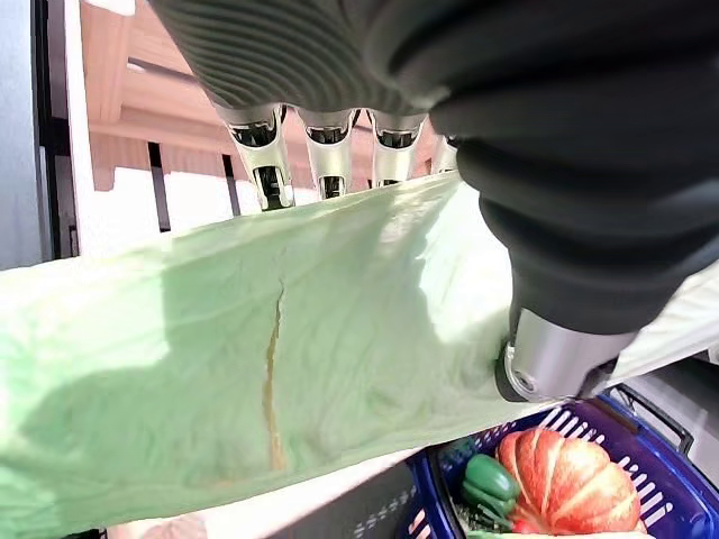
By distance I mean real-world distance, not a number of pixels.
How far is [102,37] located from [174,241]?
24.2 cm

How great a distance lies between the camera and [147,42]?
0.895ft

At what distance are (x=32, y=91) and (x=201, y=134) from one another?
20.6 cm

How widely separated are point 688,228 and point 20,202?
0.910ft

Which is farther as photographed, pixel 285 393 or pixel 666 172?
pixel 285 393

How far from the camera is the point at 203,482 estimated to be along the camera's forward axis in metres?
0.101

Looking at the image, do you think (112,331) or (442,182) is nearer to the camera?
(112,331)

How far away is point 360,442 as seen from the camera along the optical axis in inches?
4.24

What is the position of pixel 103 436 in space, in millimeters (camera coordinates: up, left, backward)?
(-39, 71, -97)

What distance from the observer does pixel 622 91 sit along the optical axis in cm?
3.9

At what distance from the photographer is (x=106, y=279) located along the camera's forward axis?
107 millimetres

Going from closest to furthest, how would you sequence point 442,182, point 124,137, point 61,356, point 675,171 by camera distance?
point 675,171 → point 61,356 → point 442,182 → point 124,137

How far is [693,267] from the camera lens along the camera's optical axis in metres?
0.051

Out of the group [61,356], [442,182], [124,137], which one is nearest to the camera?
[61,356]

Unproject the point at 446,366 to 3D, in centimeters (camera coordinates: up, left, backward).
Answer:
(-2.3, -2.5, -10.7)

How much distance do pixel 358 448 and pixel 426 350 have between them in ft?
0.119

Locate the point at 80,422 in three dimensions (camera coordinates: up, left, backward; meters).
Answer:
(-0.035, 0.077, -0.096)

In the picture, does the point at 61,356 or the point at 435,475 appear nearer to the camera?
the point at 61,356

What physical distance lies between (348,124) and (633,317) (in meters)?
0.101

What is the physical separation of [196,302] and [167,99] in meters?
0.330

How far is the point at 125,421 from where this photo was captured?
9.8 centimetres

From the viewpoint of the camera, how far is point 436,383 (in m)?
0.107

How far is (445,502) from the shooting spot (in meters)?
0.369
